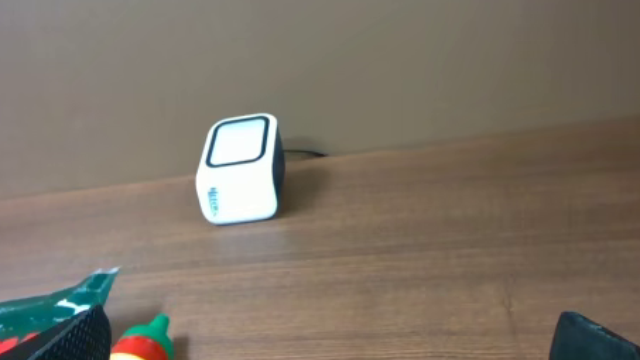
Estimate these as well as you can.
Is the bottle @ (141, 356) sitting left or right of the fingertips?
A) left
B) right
A)
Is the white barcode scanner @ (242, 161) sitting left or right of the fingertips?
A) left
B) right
A)
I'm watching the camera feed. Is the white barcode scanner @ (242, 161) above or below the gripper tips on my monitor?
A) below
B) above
B)
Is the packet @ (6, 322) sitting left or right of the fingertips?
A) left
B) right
A)
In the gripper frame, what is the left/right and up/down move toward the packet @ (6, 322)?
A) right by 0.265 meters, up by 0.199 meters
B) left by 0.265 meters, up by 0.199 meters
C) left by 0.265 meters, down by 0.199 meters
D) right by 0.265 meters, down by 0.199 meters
C)
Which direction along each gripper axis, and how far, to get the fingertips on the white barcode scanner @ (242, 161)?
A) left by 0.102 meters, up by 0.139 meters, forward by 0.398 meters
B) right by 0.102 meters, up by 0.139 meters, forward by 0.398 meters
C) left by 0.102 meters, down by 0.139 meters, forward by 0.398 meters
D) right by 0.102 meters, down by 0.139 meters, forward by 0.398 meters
C)
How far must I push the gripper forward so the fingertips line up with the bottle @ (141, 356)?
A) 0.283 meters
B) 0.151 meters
B)
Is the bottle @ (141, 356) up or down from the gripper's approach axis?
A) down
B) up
A)
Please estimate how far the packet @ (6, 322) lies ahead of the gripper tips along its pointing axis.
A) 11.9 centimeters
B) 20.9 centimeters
B)
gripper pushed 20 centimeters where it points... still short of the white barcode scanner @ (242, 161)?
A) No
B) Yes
B)
